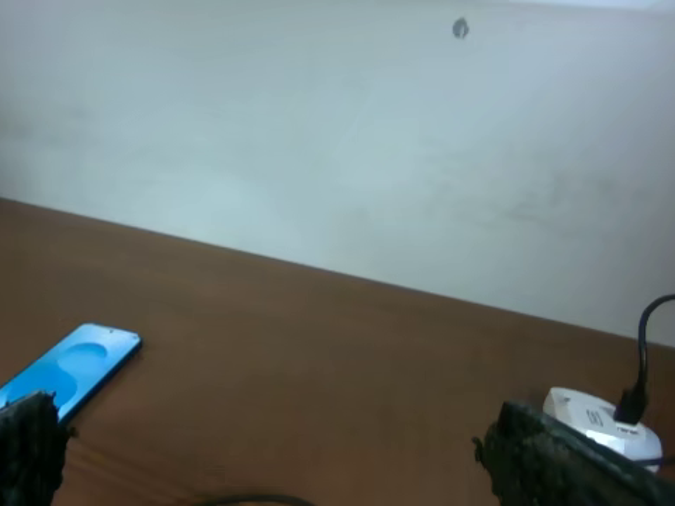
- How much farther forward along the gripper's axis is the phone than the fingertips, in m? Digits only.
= 0.264
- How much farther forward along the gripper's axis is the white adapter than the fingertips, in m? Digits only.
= 0.208
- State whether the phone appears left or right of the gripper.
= left
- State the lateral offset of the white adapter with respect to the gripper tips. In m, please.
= 0.236 right
